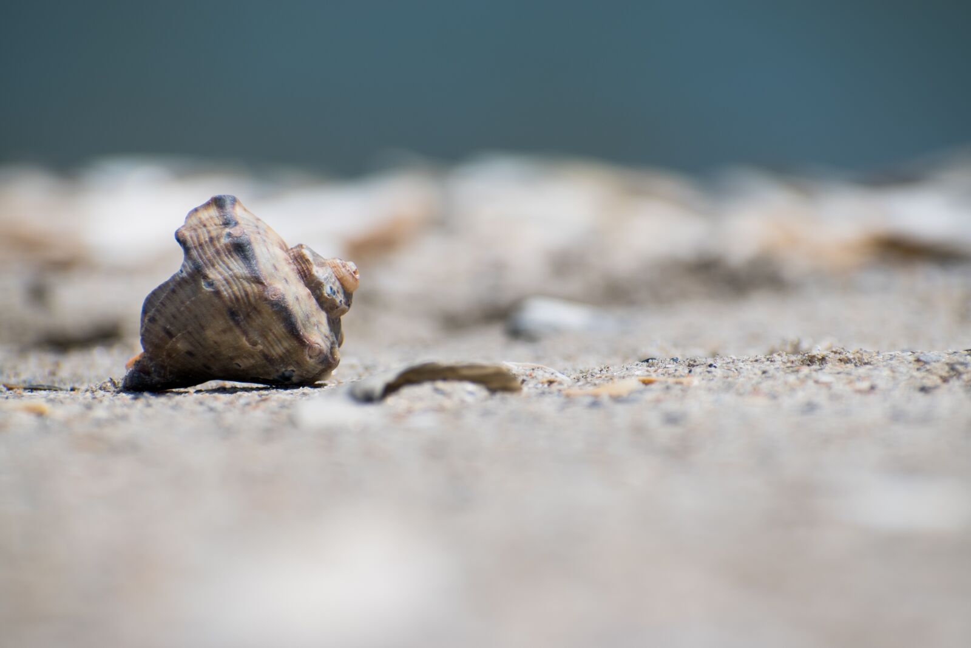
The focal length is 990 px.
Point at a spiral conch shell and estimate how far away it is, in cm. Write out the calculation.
Pixel: (241, 308)
Endpoints: (142, 333), (357, 277)
Apparent size = √((357 - 142)² + (333 - 277)²) = 222 px
Real size ≈ 5.8 cm
Distance from the camera = focal length · real size / apparent size = 990 · 5.8 / 222 = 25.9 cm
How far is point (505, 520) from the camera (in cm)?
16.5
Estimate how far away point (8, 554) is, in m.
0.156
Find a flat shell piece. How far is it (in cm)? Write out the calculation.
Pixel: (432, 374)
Endpoints: (351, 385), (517, 378)
Apparent size = √((517 - 351)² + (385 - 378)²) = 166 px
Real size ≈ 3.9 cm
Distance from the camera = focal length · real size / apparent size = 990 · 3.9 / 166 = 23.3 cm
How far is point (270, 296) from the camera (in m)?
0.252
